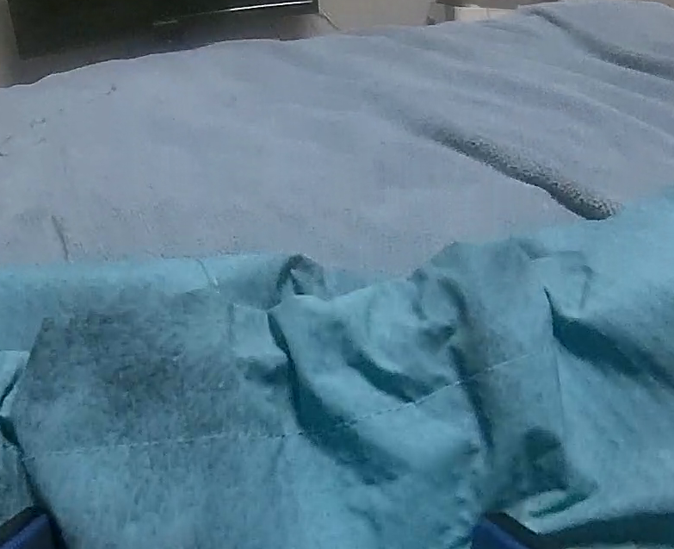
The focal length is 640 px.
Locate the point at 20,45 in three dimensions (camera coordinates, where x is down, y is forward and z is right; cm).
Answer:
(-61.2, 140.8, -77.6)

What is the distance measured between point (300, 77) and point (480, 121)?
0.21 meters

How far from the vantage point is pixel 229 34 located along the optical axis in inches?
60.24

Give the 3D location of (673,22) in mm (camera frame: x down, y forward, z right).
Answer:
(-338, 702, 441)

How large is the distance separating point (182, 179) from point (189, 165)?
0.03 meters

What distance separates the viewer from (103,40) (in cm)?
146.7

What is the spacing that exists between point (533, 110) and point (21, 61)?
1.55 metres

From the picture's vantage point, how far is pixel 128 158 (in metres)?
0.40

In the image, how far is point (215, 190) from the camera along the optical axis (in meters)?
0.34

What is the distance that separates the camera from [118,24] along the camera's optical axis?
1449mm

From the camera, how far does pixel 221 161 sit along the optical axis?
1.258 feet

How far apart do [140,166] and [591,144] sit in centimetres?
30.1

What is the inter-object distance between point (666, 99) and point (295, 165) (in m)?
0.38

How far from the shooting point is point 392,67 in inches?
24.26

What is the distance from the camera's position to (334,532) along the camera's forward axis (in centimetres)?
14.9

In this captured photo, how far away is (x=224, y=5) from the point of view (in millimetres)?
1477

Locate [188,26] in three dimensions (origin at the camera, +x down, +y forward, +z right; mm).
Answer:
(-636, 1498, -353)

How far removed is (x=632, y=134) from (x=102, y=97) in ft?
1.53
